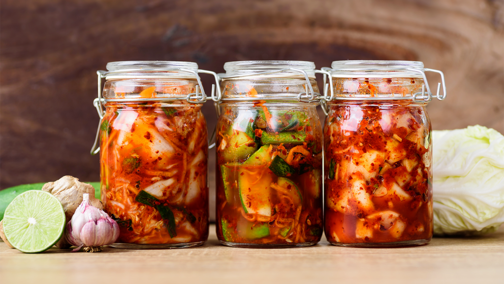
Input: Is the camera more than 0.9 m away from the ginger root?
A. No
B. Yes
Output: A.
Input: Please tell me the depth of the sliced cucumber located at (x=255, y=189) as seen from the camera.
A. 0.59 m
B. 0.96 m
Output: A.
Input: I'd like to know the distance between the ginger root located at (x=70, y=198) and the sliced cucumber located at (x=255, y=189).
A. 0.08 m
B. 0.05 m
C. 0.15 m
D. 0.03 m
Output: C.
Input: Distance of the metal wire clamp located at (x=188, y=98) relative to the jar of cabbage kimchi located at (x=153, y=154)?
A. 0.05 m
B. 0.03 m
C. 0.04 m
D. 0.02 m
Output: A.
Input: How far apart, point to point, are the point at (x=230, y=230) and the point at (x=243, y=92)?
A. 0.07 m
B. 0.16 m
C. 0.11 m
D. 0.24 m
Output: C.
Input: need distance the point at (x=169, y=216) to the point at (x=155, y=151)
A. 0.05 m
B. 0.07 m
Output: A.
